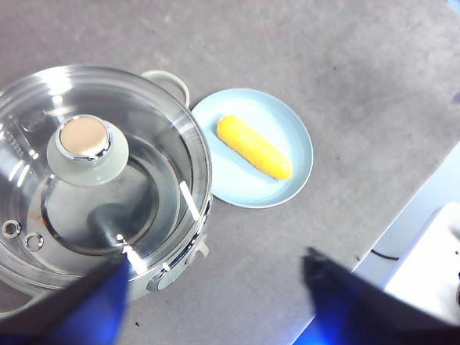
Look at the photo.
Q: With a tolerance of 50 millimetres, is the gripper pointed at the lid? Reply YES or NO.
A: NO
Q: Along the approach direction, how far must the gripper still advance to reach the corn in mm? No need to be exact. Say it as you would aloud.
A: three hundred eighty-eight millimetres
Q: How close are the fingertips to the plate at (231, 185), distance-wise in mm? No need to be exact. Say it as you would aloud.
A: three hundred eighty-eight millimetres
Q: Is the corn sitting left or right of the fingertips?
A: right
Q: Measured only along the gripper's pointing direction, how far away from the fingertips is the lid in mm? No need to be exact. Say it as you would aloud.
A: one hundred eighty-seven millimetres
